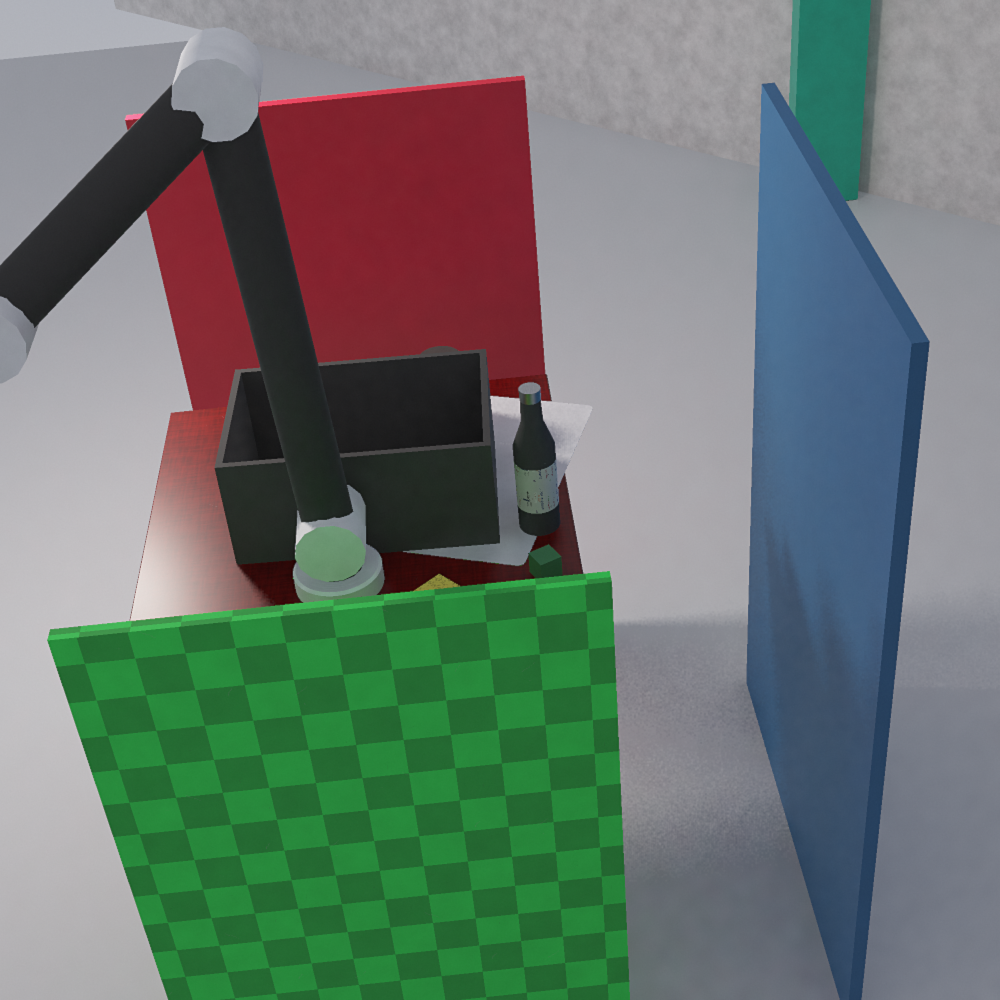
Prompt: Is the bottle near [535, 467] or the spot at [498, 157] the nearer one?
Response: The bottle near [535, 467] is nearer.

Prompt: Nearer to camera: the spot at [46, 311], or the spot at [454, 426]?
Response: Should be the spot at [46, 311].

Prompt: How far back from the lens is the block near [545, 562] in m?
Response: It's 2.07 meters away.

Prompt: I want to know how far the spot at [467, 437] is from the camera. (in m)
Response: That's 2.36 meters.

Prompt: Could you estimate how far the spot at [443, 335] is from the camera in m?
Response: Depth: 2.73 meters.

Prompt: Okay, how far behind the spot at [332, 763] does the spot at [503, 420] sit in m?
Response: It's 0.54 meters deeper.

